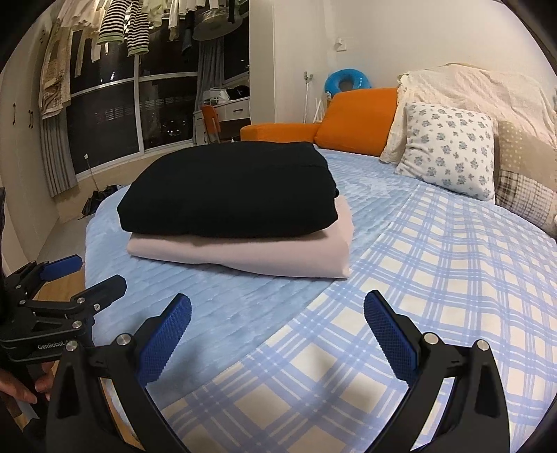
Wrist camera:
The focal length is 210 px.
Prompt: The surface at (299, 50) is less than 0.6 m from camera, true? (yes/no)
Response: no

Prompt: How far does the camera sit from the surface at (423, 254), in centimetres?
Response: I'd estimate 26.6 cm.

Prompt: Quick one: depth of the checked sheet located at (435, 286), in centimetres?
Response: About 20.4 cm from the camera.

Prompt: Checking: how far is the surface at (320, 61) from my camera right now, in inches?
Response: Its depth is about 47.8 in.

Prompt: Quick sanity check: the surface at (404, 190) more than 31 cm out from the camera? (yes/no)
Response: yes

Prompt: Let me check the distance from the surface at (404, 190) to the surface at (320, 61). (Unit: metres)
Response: Approximately 1.343 m.

